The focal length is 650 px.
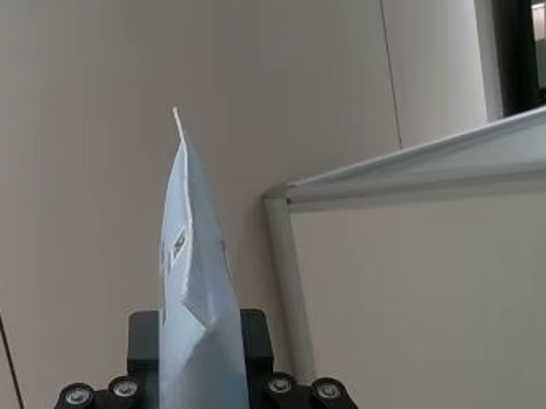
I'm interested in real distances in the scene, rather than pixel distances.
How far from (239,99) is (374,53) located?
36.3cm

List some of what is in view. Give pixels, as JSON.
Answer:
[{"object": "tube", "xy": [194, 334]}]

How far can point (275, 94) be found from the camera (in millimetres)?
766

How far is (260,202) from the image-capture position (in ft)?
2.427

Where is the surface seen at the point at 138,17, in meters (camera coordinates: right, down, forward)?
(-0.119, -0.165, 0.572)

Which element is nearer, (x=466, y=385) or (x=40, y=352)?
(x=40, y=352)

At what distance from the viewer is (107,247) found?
1.747 feet

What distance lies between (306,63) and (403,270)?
29.0 centimetres

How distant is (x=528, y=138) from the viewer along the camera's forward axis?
1140 mm

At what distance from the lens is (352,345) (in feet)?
2.454

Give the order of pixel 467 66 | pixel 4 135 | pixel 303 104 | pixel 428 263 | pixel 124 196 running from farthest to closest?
pixel 467 66 > pixel 303 104 > pixel 428 263 > pixel 124 196 > pixel 4 135

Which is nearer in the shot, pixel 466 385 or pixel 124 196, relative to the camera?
pixel 124 196

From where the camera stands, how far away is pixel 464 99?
1.346 m

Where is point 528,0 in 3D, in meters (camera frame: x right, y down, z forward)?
(0.599, -0.481, 1.681)

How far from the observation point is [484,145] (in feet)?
3.361

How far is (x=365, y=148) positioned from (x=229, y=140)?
33.4 cm

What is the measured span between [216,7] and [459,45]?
0.770 m

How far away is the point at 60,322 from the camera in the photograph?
1.576ft
